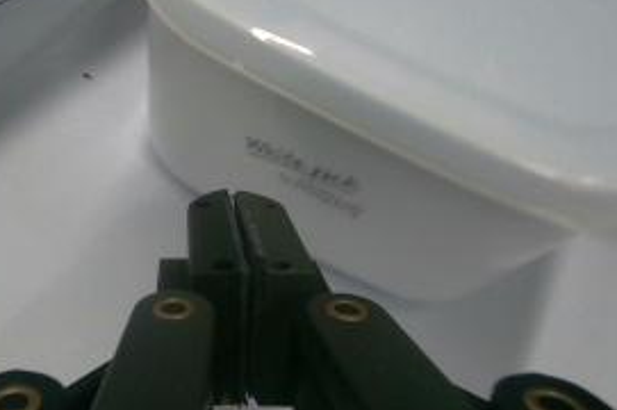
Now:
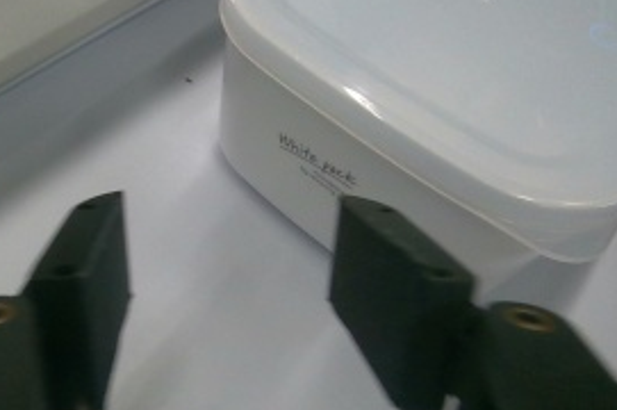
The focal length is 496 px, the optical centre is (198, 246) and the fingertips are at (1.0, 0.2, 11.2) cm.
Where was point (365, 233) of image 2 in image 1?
[304, 338]
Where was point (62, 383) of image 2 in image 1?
out of view
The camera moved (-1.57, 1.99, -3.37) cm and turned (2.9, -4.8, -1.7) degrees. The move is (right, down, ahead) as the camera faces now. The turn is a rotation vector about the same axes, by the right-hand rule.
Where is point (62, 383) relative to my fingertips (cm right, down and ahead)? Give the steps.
Same point in image 1: out of view, so can't triangulate
Estimated depth ≈ 8.3 cm
Right of the camera = (x - centre x) * depth / focal length = (62 - 198) * 8.3 / 496 = -2.3 cm
Down from the camera = (y - centre y) * depth / focal length = (383 - 246) * 8.3 / 496 = 2.3 cm
From the fingertips = (right, down, depth) - fingertips = (-2.3, 2.3, 8.3) - (1.0, 0.2, 11.2) = (-3.3, 2.1, -2.9) cm
Between the fingers? maybe
